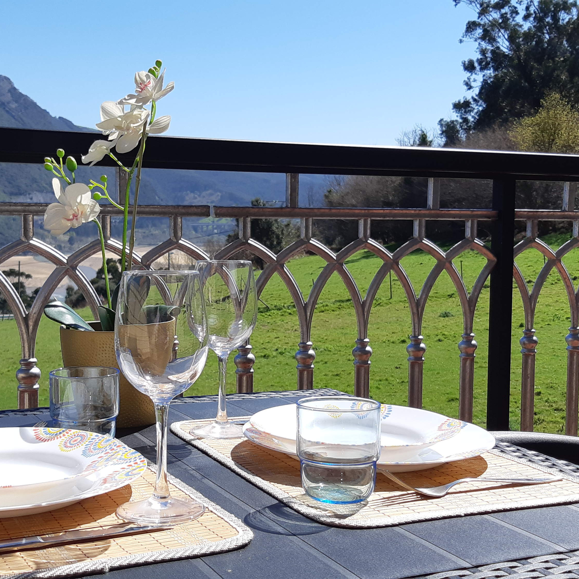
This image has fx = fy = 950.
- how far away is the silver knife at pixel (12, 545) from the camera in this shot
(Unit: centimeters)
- 68 cm
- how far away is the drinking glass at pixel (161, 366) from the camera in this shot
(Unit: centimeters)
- 79 cm
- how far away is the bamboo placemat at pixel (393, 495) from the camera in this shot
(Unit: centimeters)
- 80 cm
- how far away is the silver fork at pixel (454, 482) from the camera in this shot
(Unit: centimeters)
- 83 cm
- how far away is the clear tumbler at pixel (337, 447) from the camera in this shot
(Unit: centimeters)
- 77 cm
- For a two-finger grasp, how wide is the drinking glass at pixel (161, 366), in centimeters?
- 7 cm
